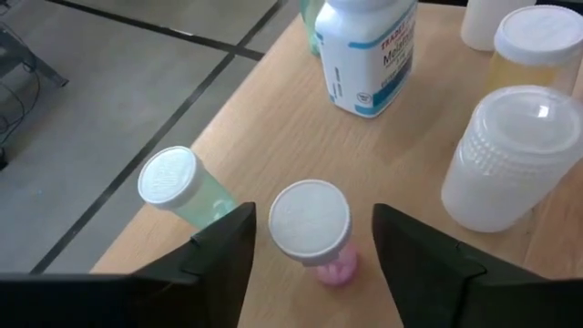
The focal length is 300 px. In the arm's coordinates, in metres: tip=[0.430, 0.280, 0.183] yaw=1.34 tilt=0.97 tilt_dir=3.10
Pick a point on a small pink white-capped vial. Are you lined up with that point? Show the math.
Small pink white-capped vial: at (311, 224)
Spot straight below the gripper: (320, 217)
Offset right in the image ≈ -0.001 m
Offset up in the image ≈ -0.009 m
Image right, in the arm's axes = (cos(yaw), sin(yaw)) = (cos(1.34), sin(1.34)) = (0.229, 0.973)
Image up, in the arm's axes = (-sin(yaw), cos(yaw)) = (-0.973, 0.229)
Move = offset right * image right + offset up * image up = -0.001 * (0.229, 0.973) + (-0.009) * (-0.973, 0.229) = (0.009, -0.003) m
Goal = tip + move = (0.430, 0.280) + (0.009, -0.003) = (0.439, 0.277) m
Length of the move = sqrt(0.009^2 + (-0.003)^2) = 0.009 m
Lined up (within 0.02 m)? 0.009 < 0.02, so yes
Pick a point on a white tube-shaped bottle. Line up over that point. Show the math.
White tube-shaped bottle: at (495, 13)
Spot straight below the gripper: (320, 217)
Offset right in the image ≈ 0.103 m
Offset up in the image ≈ 0.120 m
Image right, in the arm's axes = (cos(yaw), sin(yaw)) = (cos(1.34), sin(1.34)) = (0.229, 0.973)
Image up, in the arm's axes = (-sin(yaw), cos(yaw)) = (-0.973, 0.229)
Move = offset right * image right + offset up * image up = 0.103 * (0.229, 0.973) + 0.120 * (-0.973, 0.229) = (-0.093, 0.128) m
Goal = tip + move = (0.430, 0.280) + (-0.093, 0.128) = (0.337, 0.408) m
Length of the move = sqrt((-0.093)^2 + 0.128^2) = 0.158 m
Lined up to begin with (within 0.02 m)? 0.158 >= 0.02, so no
